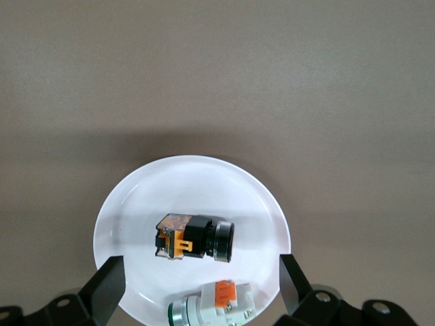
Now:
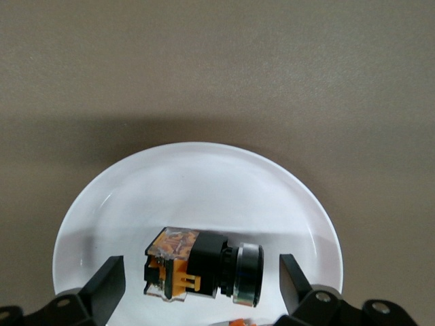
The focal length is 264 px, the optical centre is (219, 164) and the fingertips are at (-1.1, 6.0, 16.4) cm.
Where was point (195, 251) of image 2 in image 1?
[188, 226]
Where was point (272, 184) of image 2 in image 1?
[241, 182]
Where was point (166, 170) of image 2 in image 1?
[169, 174]
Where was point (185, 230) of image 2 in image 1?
[182, 215]
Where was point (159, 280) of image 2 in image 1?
[165, 246]
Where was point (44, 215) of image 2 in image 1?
[86, 207]
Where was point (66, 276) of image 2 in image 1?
[102, 248]
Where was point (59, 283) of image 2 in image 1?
[97, 253]
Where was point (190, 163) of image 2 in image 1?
[185, 169]
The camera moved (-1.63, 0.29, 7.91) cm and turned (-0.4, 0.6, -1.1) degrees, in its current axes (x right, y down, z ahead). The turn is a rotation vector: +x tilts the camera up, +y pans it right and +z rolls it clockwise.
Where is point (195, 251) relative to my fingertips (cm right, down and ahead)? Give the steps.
Match in image 1: (188, 226)
Lens distortion: small
Corrected for the turn = (188, 226) rotated by (0.4, -0.6, 1.1) degrees = (184, 224)
Shift in y = 224 − 251 = -27 px
Pixels from centre = 224 − 164 = 60 px
Depth = (focal length × move down − pixels from centre × move ahead) / shift = (264 × 0.29 − 60 × 7.91) / (-27) = (76.56 − 474.6) / (-27) = -398.04 / (-27) = 14.7 cm
Right of the camera = (x − centre x) × depth / focal length = (195 − 219) × 14.7 / 264 = -1.3 cm
Down from the camera = (y − centre y) × depth / focal length = (251 − 164) × 14.7 / 264 = 4.8 cm
From the fingertips = (right, down, depth) − fingertips = (-1.3, 4.8, 14.7) − (-1.1, 6.0, 16.4) = (-0.2, -1.2, -1.7) cm
Between the fingers? maybe
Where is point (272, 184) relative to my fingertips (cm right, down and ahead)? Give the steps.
Match in image 1: (241, 182)
Lens distortion: small
Corrected for the turn = (241, 182) rotated by (0.4, -0.6, 1.1) degrees = (238, 181)
Shift in x = 238 − 272 = -34 px
Pixels from centre = 238 − 219 = 19 px
Depth = (focal length × move right − pixels from centre × move ahead) / shift = (264 × (-1.63) − 19 × 7.91) / (-34) = (-430.32 − 150.29) / (-34) = -580.61 / (-34) = 17.1 cm
Right of the camera = (x − centre x) × depth / focal length = (272 − 219) × 17.1 / 264 = 3.4 cm
Down from the camera = (y − centre y) × depth / focal length = (184 − 164) × 17.1 / 264 = 1.3 cm
From the fingertips = (right, down, depth) − fingertips = (3.4, 1.3, 17.1) − (-1.1, 6.0, 16.4) = (4.5, -4.7, 0.7) cm
Between the fingers? no
